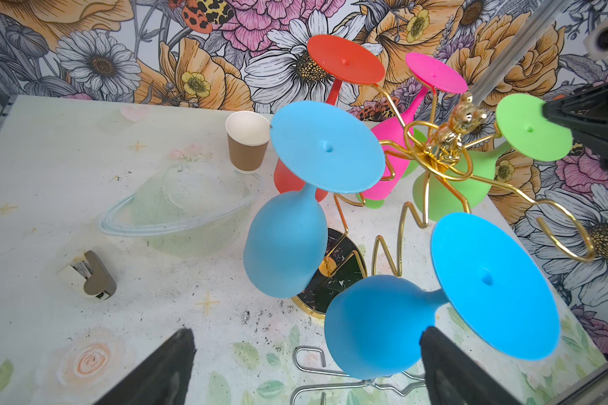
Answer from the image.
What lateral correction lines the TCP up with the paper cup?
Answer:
0.112 metres to the left
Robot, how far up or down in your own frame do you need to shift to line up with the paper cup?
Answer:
0.010 metres up
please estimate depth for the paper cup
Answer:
0.461 metres
